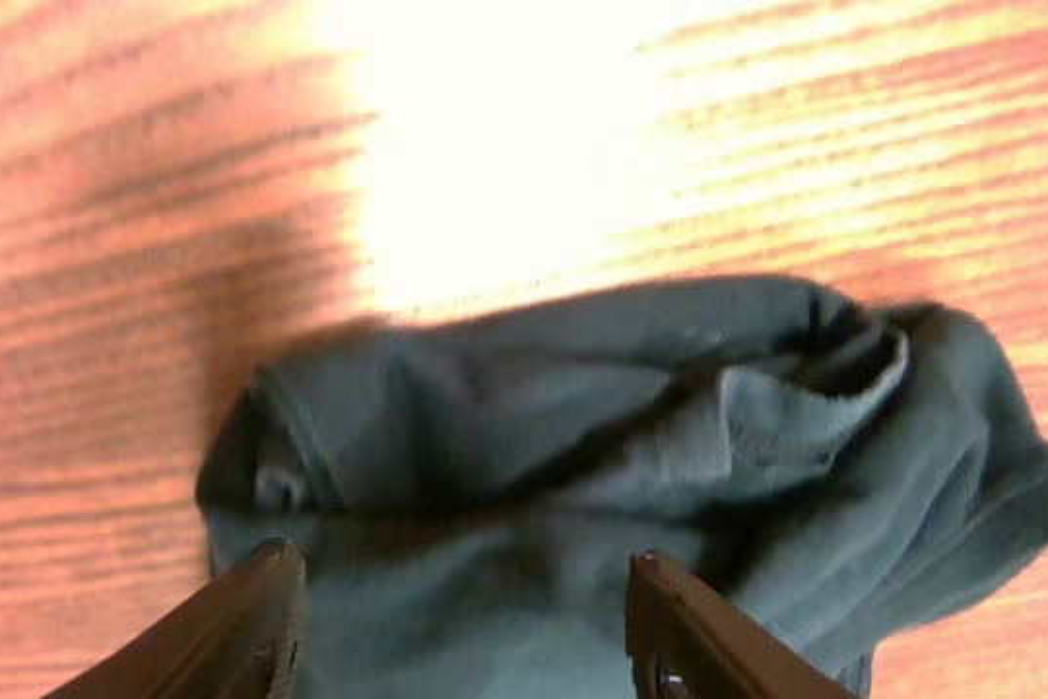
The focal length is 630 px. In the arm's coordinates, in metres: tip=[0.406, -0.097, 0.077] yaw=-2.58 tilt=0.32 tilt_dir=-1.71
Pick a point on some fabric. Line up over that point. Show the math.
Fabric: pixel (750, 426)
Going straight down, the gripper lands at: (409, 422)
Offset right in the picture ≈ 0.082 m
Offset up in the picture ≈ 0.001 m
Picture right, in the arm's axes = (cos(yaw), sin(yaw)) = (cos(-2.58), sin(-2.58)) = (-0.846, -0.533)
Picture up, in the arm's axes = (-sin(yaw), cos(yaw)) = (0.533, -0.846)
Move = offset right * picture right + offset up * picture up = 0.082 * (-0.846, -0.533) + 0.001 * (0.533, -0.846) = (-0.069, -0.045) m
Target = tip + move = (0.406, -0.097) + (-0.069, -0.045) = (0.337, -0.142) m
Distance to move = sqrt((-0.069)^2 + (-0.045)^2) = 0.082 m
Lined up before the move (within 0.02 m)? 0.082 >= 0.02, so no
